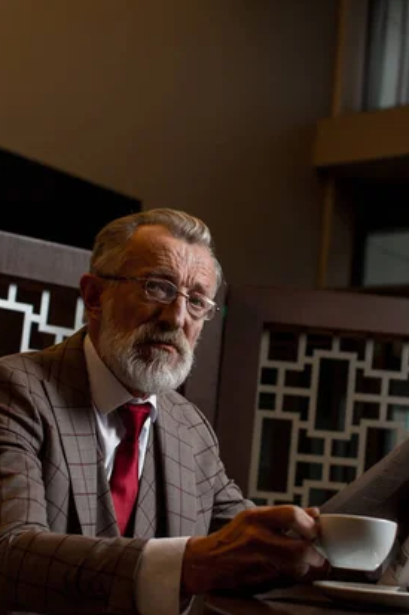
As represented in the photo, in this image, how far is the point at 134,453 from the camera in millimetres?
1721

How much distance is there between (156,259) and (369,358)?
3.73 feet

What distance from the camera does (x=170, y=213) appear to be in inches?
75.2

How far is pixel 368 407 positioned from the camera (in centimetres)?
603

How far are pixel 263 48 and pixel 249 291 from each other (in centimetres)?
394

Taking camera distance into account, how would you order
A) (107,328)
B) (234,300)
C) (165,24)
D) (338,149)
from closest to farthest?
(107,328) → (234,300) → (165,24) → (338,149)

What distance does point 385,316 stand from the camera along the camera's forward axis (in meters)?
2.82

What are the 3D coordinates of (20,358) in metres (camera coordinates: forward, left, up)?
(1.67, 0.28, -0.08)

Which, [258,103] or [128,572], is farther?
[258,103]

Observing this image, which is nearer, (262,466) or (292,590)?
(292,590)

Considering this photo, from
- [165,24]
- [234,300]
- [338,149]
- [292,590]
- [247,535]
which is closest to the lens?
[247,535]

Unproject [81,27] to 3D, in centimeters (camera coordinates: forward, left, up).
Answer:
(519, 58, 131)

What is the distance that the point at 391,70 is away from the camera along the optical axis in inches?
277

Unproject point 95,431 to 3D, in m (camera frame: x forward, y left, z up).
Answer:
(1.67, 0.17, -0.19)

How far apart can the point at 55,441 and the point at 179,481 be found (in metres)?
0.24

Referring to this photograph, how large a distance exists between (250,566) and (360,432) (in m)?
1.74

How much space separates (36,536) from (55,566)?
58 millimetres

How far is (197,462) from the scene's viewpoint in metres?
1.84

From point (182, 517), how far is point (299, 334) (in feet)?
3.96

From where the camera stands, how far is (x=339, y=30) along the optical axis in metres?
7.15

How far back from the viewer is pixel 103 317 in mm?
1862

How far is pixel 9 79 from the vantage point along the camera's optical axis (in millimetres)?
4789

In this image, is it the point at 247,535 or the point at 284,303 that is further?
the point at 284,303
